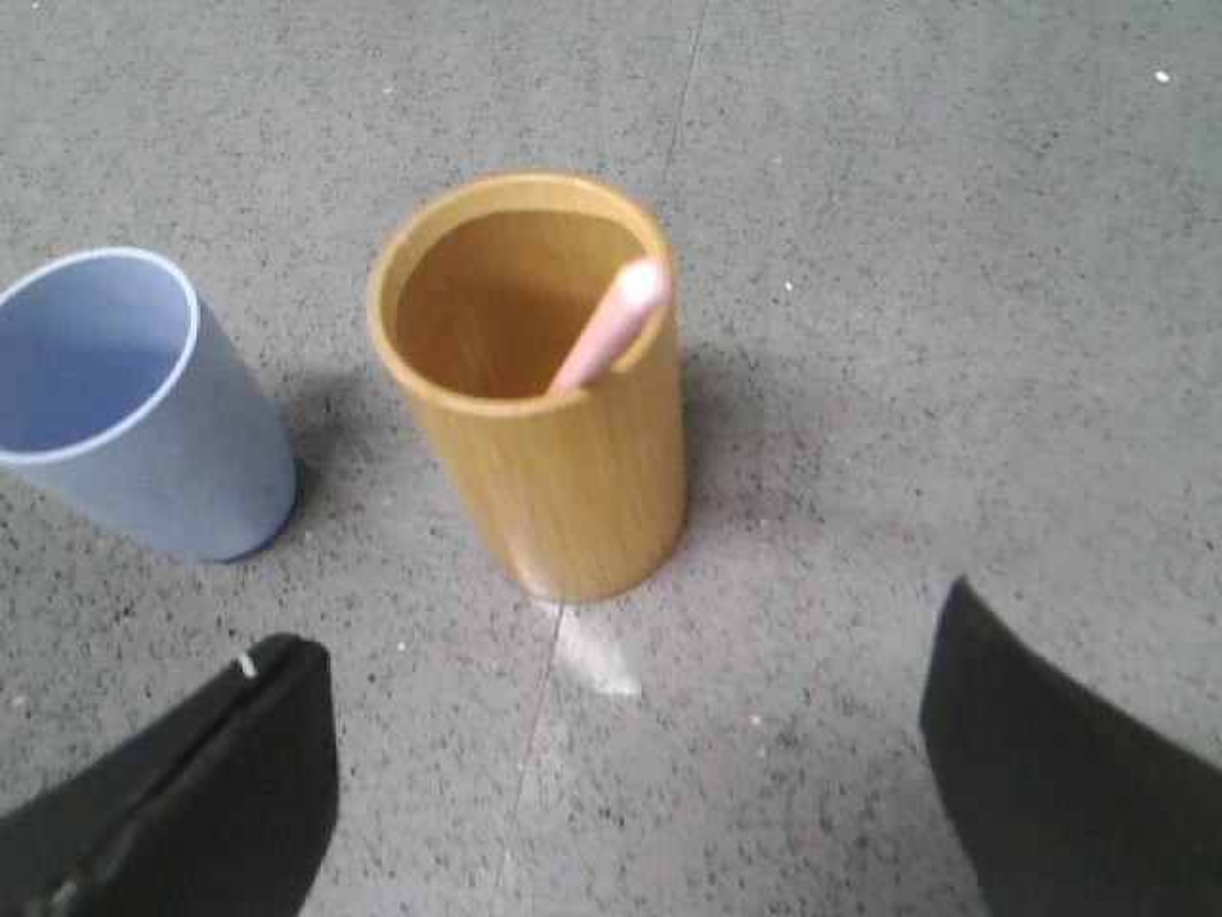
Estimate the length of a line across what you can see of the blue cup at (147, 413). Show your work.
True size ≈ 9.8 cm
Edges: (147, 251), (147, 541)
Apparent size = 541 − 251 = 290 px
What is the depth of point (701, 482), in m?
0.358
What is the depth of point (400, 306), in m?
0.259
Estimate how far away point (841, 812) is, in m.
0.295
